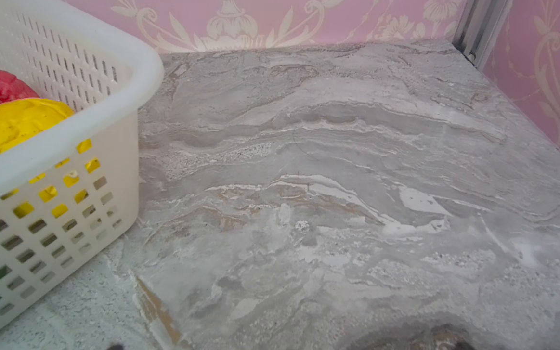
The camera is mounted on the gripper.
20 inches: is the spot at pixel (x=298, y=8) farther than that from the camera? (yes/no)
No
Could you figure out which of the spot at pixel (x=126, y=276) and the spot at pixel (x=426, y=89) is farther away?
The spot at pixel (x=426, y=89)
Is the spot at pixel (x=347, y=302) nearer the camera than the spot at pixel (x=225, y=84), or is it the reverse?
The spot at pixel (x=347, y=302)
